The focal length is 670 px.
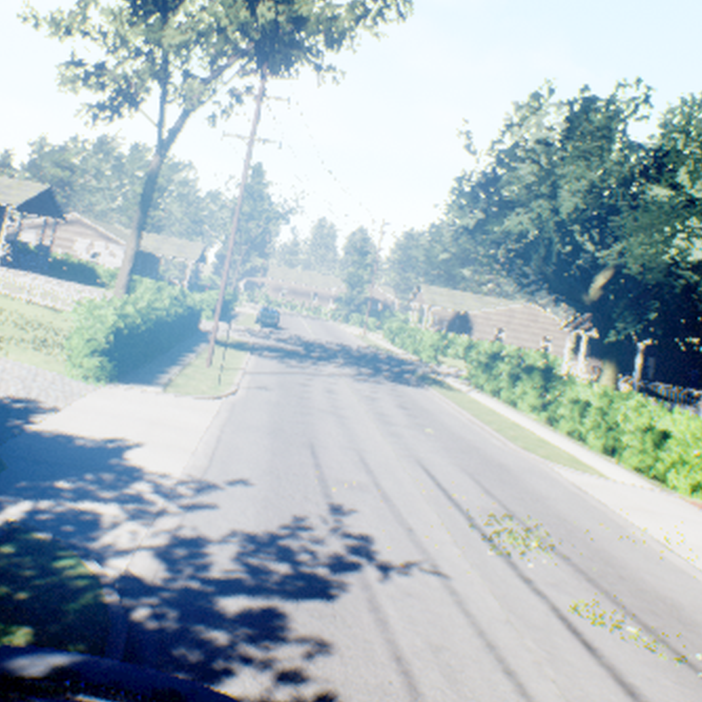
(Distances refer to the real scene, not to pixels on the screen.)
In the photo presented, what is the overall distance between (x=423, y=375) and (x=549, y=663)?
1249 inches

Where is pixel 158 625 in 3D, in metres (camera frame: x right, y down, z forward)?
(-2.02, 2.73, 7.35)

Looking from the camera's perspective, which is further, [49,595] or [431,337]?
[431,337]

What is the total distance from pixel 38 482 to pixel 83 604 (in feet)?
12.0

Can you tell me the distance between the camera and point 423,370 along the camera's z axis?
1717 inches

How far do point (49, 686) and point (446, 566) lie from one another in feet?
26.5

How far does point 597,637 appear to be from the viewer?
9815 millimetres

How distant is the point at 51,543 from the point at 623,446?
2162cm

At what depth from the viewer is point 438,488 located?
612 inches

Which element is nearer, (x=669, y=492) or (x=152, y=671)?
(x=152, y=671)

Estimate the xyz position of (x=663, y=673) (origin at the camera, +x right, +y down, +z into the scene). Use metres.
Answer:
(3.56, 3.63, 9.25)

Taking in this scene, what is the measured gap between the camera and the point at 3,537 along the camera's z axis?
8.15 meters

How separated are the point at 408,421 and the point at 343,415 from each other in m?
2.62

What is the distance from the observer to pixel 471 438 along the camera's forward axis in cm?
2303

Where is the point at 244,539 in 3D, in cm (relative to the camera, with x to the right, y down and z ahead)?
(-158, 259, 1014)

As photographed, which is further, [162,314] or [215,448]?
[162,314]

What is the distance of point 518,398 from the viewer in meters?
33.1

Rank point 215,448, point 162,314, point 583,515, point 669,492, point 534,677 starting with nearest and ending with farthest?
point 534,677
point 215,448
point 583,515
point 669,492
point 162,314

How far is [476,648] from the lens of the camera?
8652mm

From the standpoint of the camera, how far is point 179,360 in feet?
84.7

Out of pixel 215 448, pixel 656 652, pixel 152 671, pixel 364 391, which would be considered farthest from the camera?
pixel 364 391

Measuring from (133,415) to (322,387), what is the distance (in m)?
12.2

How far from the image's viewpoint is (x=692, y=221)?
23.1 m
